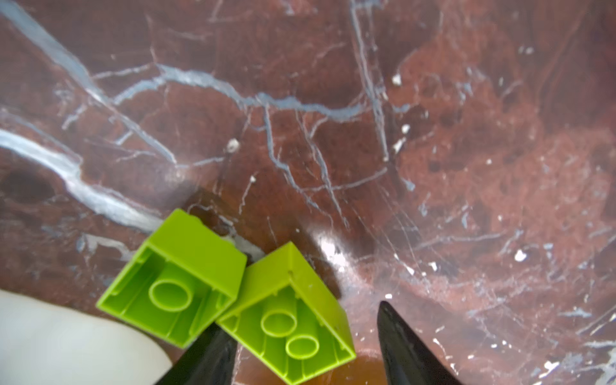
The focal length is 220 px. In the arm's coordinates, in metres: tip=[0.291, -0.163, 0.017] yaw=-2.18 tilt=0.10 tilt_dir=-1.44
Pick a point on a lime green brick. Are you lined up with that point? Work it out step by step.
Lime green brick: at (286, 310)
Going straight down, the gripper lands at: (305, 316)
Error right in the image ~ -0.008 m
Error up in the image ~ 0.017 m
Image right, in the arm's axes = (cos(yaw), sin(yaw)) = (cos(-2.18), sin(-2.18)) = (-0.572, -0.820)
Image up, in the arm's axes = (-sin(yaw), cos(yaw)) = (0.820, -0.572)
Move = error right * image right + error up * image up = -0.008 * (-0.572, -0.820) + 0.017 * (0.820, -0.572) = (0.019, -0.003) m
Target = tip + move = (0.291, -0.163) + (0.019, -0.003) = (0.310, -0.166) m
Distance to move = sqrt(0.019**2 + (-0.003)**2) = 0.019 m
Lined up (within 0.02 m)? 0.019 < 0.02, so yes
